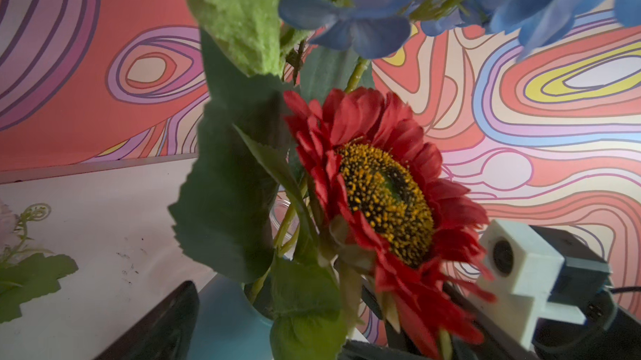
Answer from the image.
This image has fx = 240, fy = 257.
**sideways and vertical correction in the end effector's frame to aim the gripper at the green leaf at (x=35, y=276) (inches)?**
left by 8.2 inches; down by 2.6 inches

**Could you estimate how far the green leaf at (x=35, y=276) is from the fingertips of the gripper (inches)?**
about 9.0 inches

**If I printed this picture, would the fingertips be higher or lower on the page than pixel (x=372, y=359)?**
higher

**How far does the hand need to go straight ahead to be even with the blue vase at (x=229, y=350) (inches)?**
about 1.3 inches

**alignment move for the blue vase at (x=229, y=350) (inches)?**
left by 2.3 inches; down by 4.1 inches

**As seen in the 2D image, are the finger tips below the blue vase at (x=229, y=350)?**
no

